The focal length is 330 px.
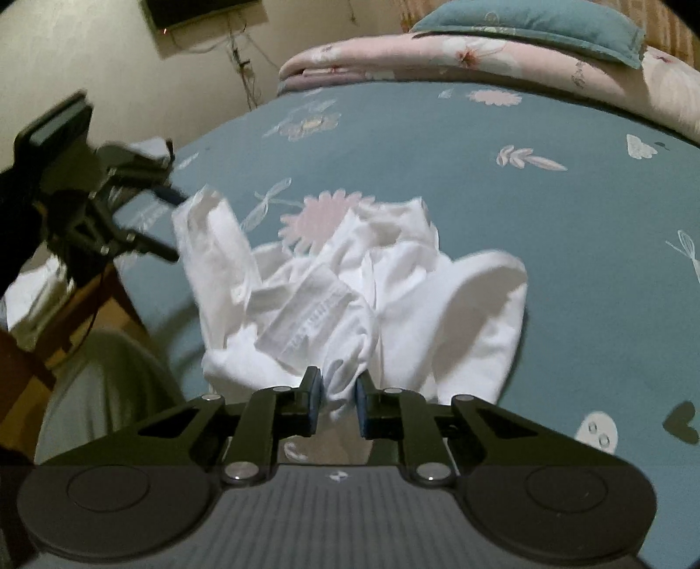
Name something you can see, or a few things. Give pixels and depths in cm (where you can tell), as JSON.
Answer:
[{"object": "folded pink floral quilt", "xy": [481, 57], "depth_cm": 63.3}, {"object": "rectangular care label", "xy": [306, 310], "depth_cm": 16.8}, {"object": "teal pillow", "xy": [533, 22]}, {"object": "white garment", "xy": [359, 306], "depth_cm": 16.3}, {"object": "dark mounted panel", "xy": [197, 11]}]

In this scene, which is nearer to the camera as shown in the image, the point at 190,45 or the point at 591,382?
the point at 591,382

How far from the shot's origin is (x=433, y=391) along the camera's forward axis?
16.4cm

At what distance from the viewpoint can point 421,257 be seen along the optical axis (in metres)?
0.216

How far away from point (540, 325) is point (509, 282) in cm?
7.2

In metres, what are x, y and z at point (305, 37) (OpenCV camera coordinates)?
(-0.246, -1.878, 1.744)

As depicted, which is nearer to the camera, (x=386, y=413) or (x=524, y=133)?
(x=386, y=413)

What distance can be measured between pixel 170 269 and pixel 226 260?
294 millimetres

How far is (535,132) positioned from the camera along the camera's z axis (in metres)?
0.442

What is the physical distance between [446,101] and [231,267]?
28.02 inches

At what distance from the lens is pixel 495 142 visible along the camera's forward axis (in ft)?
1.428

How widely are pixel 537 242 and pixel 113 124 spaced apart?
1.924 m

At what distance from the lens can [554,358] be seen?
19.8cm

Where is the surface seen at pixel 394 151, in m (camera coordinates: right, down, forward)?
(0.089, -0.246, 0.488)

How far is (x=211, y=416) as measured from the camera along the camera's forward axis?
76mm

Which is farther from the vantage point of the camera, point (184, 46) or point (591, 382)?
point (184, 46)

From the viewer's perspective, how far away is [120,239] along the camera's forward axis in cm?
21.6

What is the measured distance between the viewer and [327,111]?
78.3 cm
